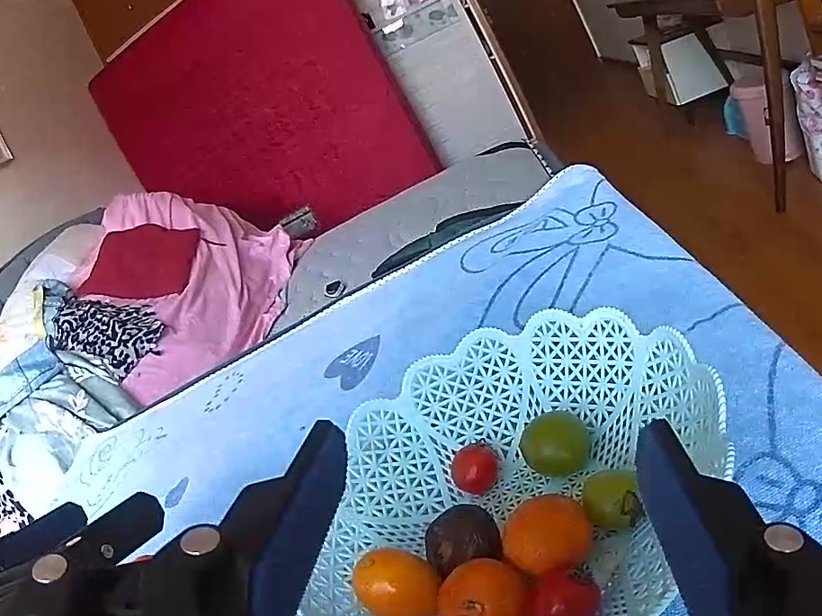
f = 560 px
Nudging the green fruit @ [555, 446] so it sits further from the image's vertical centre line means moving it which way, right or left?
Right
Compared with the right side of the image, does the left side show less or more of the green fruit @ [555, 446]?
Less
